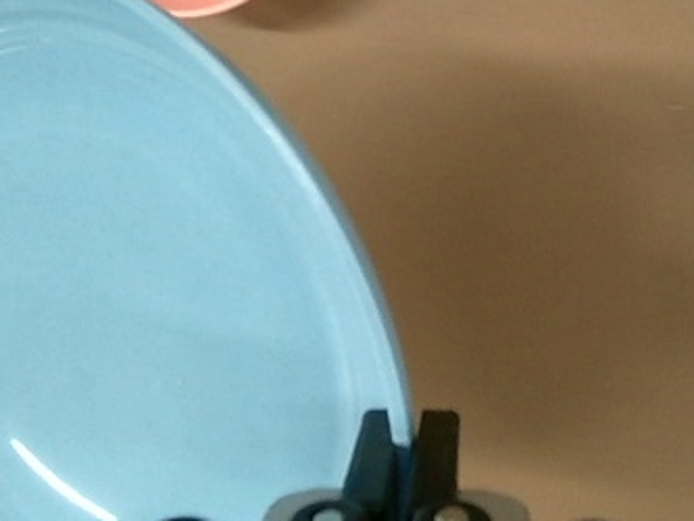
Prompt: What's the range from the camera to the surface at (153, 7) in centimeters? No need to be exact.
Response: 15

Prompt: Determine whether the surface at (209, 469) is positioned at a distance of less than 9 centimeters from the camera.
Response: no

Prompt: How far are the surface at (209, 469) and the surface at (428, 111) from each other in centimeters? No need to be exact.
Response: 23

